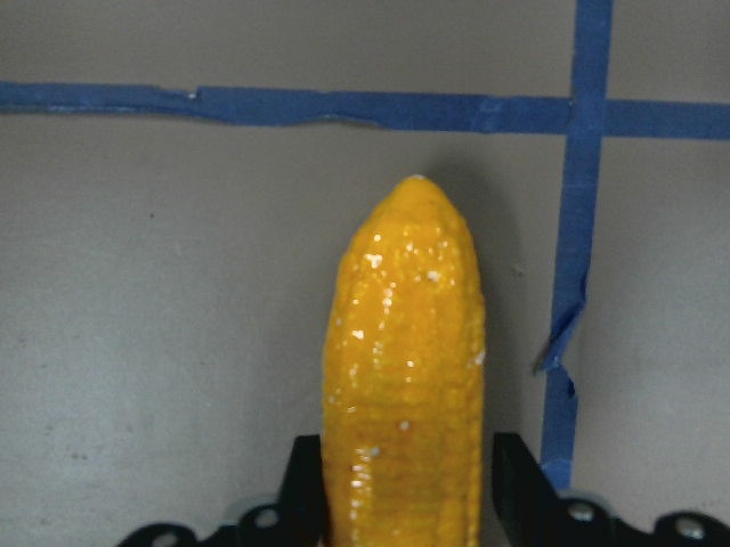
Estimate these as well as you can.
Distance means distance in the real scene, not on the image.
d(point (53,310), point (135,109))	6.1 centimetres
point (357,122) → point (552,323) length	7.9 centimetres
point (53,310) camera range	14.8 centimetres
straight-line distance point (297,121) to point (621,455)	13.6 centimetres
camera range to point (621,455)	15.8 centimetres
